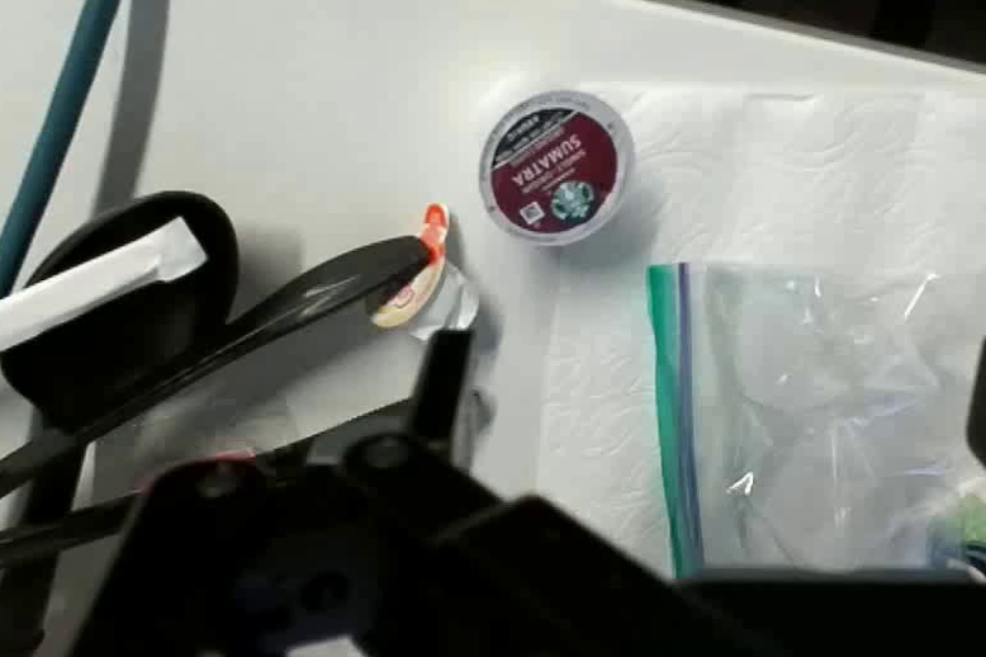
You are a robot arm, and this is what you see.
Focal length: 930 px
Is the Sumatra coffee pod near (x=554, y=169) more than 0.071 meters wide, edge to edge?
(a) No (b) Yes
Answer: (a)
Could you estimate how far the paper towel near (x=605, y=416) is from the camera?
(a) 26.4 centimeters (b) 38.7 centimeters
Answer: (b)
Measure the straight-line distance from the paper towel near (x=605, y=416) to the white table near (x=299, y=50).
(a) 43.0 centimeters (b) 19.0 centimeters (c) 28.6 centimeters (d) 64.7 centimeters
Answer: (b)
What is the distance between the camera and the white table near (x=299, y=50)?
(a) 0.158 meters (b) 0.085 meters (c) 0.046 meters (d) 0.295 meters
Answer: (d)
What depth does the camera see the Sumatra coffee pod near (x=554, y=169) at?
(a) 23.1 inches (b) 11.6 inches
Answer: (b)
